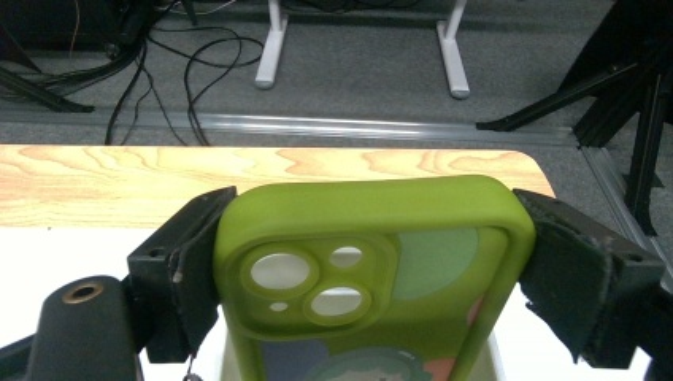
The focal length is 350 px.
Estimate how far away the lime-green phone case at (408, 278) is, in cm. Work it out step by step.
Real size ≈ 7.0 cm
Endpoints: (215, 278), (516, 278)
Apparent size = 516 - 215 = 301 px
Distance = focal length · real size / apparent size = 350 · 7.0 / 301 = 8.1 cm
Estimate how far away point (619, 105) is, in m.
1.051
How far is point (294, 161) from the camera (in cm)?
31.9
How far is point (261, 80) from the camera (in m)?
1.300
